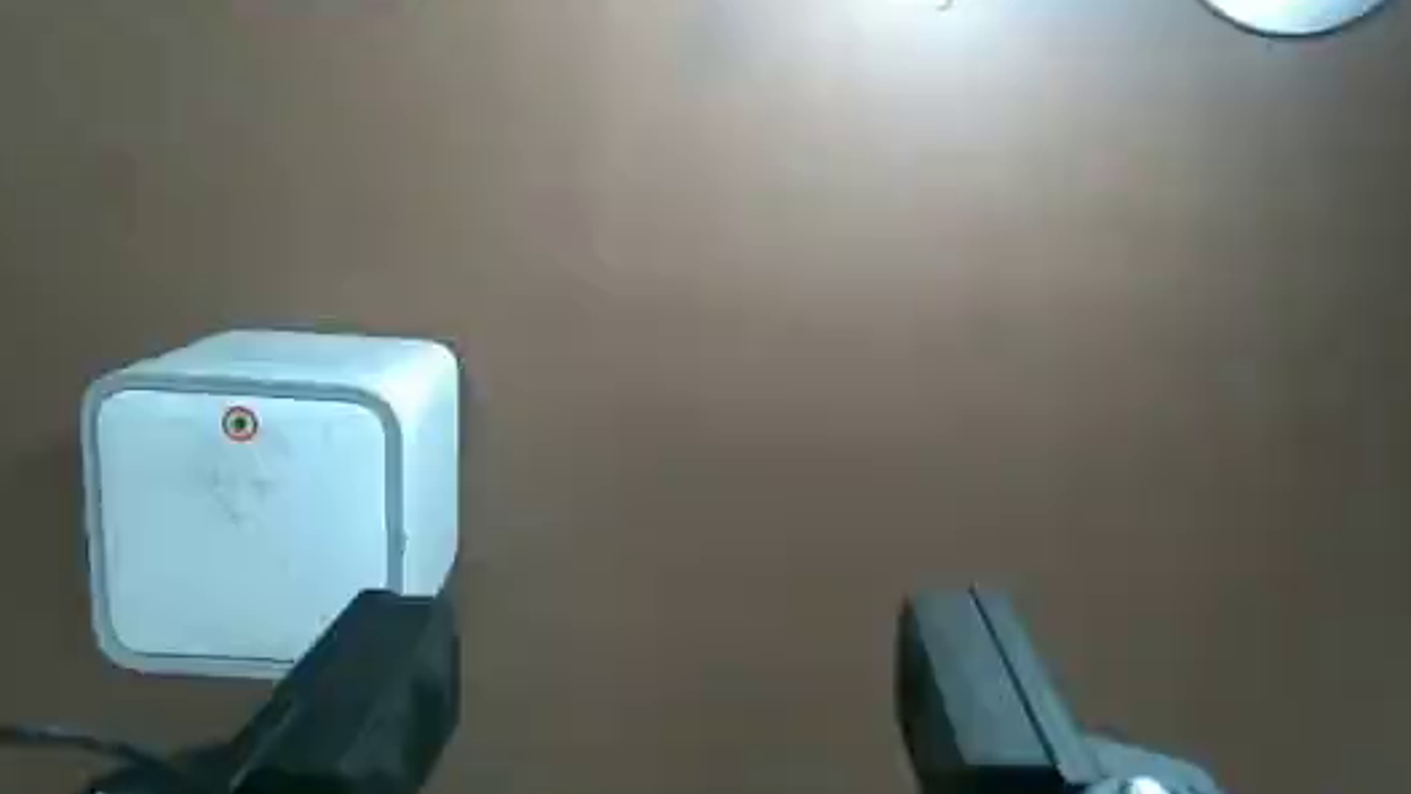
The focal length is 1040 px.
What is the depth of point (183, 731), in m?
0.625
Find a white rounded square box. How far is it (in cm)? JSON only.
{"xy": [271, 471], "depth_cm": 47.5}
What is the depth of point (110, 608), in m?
0.489
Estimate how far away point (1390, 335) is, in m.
0.581
